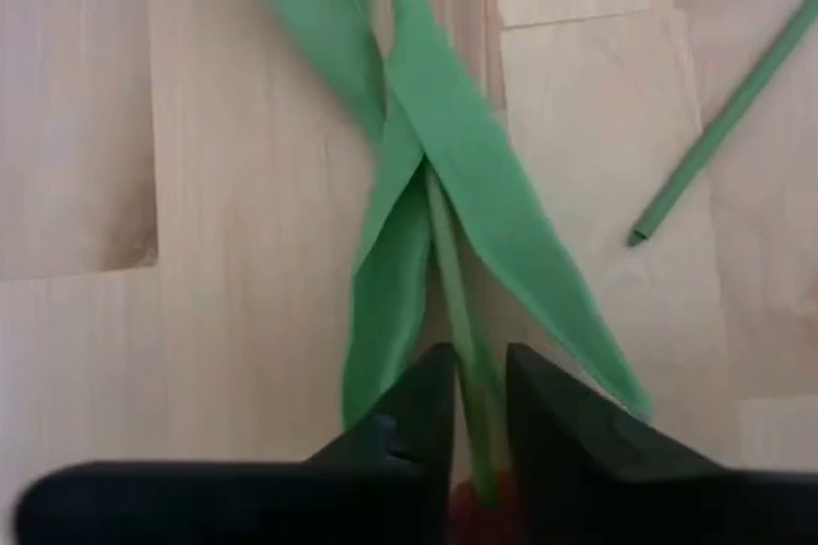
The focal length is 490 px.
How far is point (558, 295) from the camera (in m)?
0.110
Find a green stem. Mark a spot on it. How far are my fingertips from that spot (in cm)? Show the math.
Where the fingertips would meet: at (483, 358), depth ≈ 10.9 cm
Green stem: at (444, 239), depth ≈ 11.1 cm
Ahead = object depth − fingertip depth = 11.1 − 10.9 = 0.2 cm
Right of the fingertips ≈ -0.9 cm
Down from the fingertips ≈ -2.6 cm
Total distance = √(ahead² + right² + down²) = √(0.2² + (-0.9)² + (-2.6)²) = 2.8 cm
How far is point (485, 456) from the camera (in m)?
0.107
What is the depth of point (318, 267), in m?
0.122
